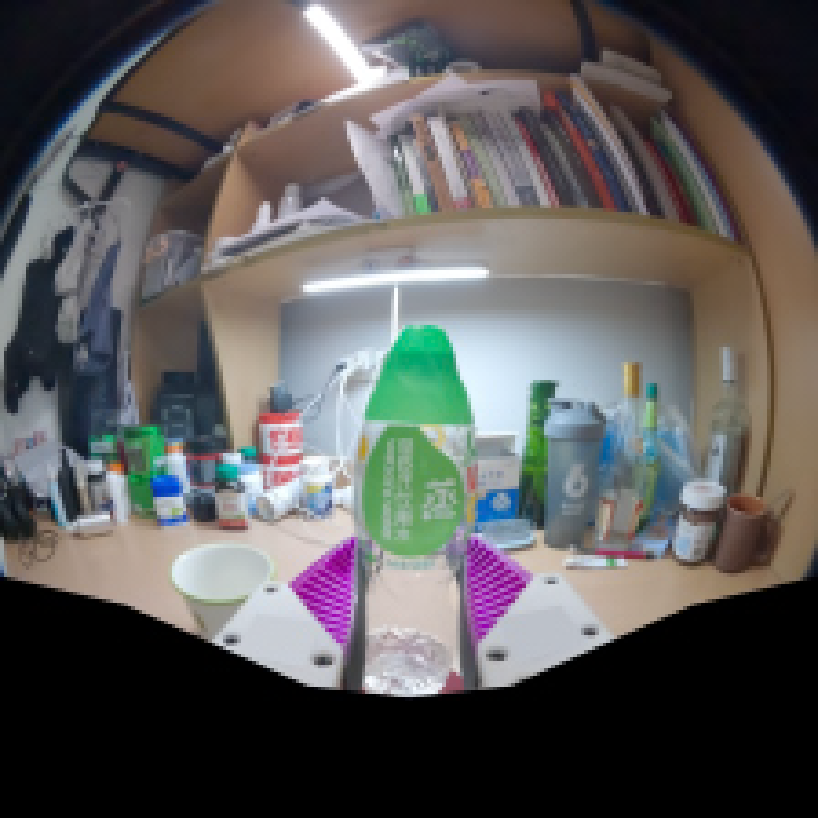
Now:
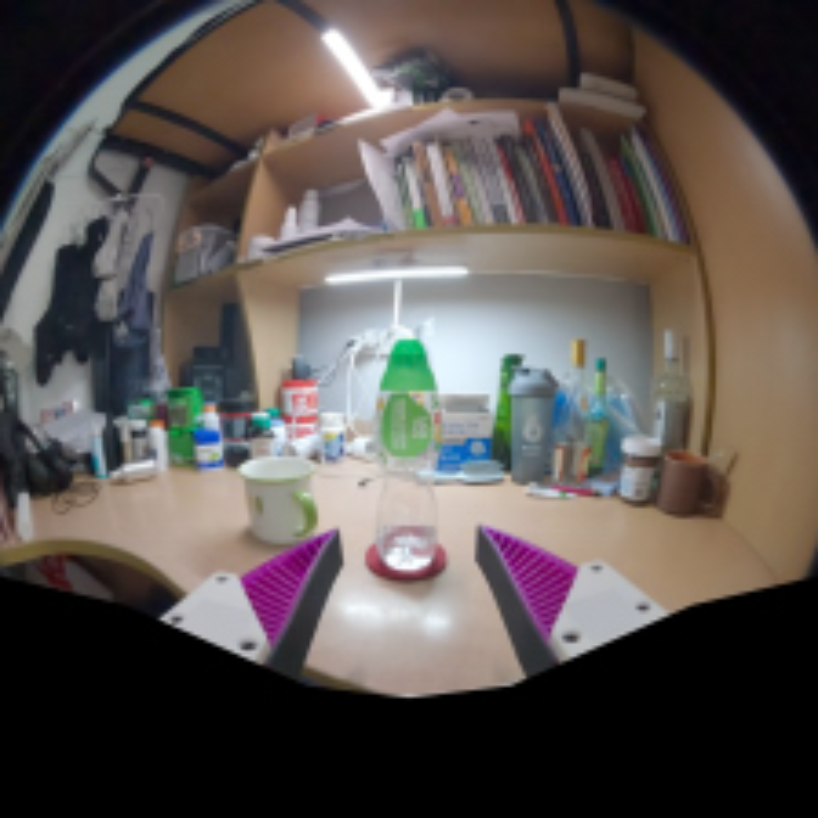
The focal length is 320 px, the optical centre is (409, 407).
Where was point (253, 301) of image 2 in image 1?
[222, 317]
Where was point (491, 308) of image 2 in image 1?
[510, 321]
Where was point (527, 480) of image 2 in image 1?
[565, 542]
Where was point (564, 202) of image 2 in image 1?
[606, 183]
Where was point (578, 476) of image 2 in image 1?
[627, 535]
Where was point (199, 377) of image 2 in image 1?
[167, 409]
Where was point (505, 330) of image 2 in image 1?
[531, 349]
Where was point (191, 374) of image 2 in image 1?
[159, 405]
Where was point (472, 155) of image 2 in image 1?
[486, 130]
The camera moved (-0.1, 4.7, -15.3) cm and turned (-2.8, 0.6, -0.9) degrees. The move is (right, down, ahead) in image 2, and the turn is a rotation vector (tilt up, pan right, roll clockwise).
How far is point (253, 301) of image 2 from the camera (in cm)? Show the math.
Same point in image 1: (222, 317)
Lens distortion: too large to triangulate
Depth by eye ≈ 68.9 cm
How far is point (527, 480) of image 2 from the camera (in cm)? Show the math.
Same point in image 1: (565, 542)
Lens distortion: too large to triangulate
Depth by eye ≈ 56.4 cm
